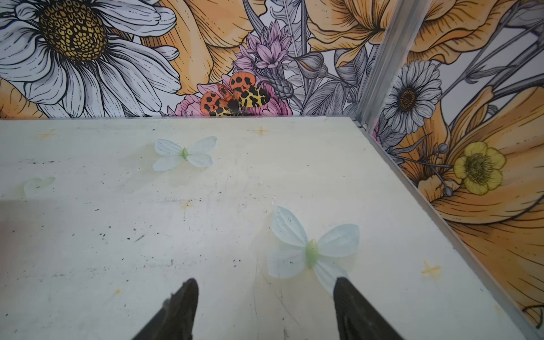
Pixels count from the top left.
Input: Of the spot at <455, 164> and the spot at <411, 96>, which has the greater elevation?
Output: The spot at <411, 96>
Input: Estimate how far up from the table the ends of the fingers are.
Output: 9.5 cm
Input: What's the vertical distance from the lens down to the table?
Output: 19.7 cm
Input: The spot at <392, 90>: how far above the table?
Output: 4.8 cm
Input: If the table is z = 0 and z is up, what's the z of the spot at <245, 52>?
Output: 9.8 cm
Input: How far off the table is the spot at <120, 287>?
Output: 0.0 cm
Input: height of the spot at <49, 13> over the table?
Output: 14.2 cm
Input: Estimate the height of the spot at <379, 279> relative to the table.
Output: 0.0 cm
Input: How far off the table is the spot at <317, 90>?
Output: 3.1 cm
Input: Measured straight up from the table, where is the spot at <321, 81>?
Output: 4.8 cm
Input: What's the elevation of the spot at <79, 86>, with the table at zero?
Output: 3.5 cm
